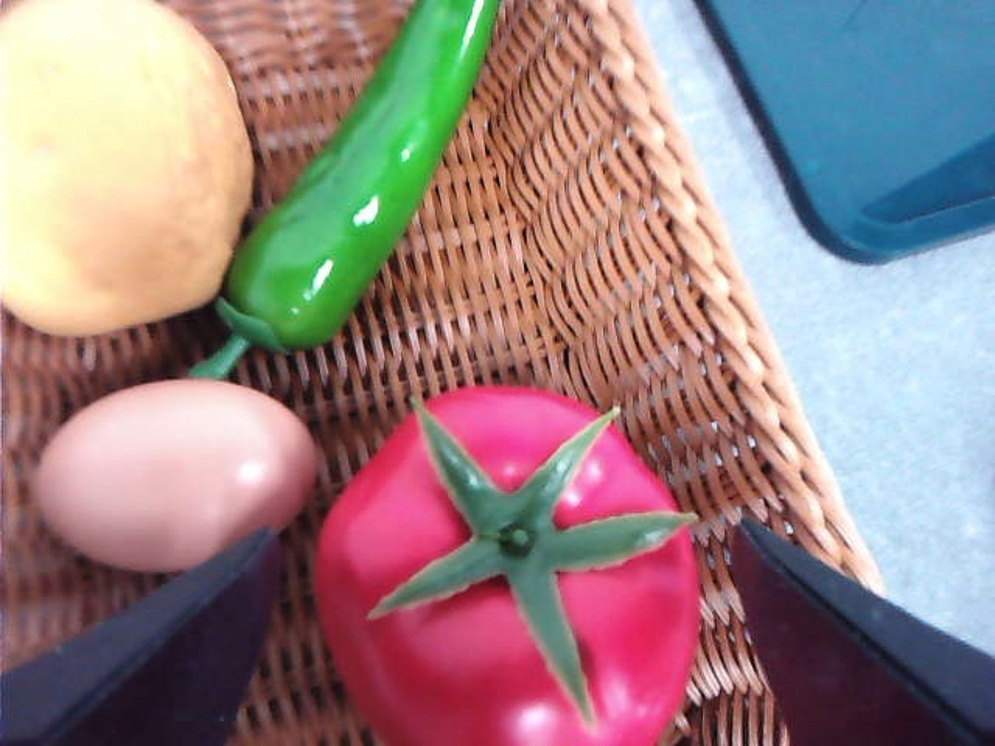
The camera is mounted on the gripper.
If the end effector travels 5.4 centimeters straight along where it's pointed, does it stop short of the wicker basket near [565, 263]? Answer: Yes.
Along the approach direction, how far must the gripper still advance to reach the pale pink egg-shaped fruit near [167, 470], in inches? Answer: The approach depth from the fingertips to the pale pink egg-shaped fruit near [167, 470] is about 1.2 inches.
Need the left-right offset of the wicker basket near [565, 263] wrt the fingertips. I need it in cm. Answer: Centering the tool tip on the wicker basket near [565, 263] calls for a sideways translation of 1.5 centimeters right.
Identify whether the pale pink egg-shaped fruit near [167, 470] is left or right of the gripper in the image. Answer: With respect to the fingers, the pale pink egg-shaped fruit near [167, 470] is located on the left.
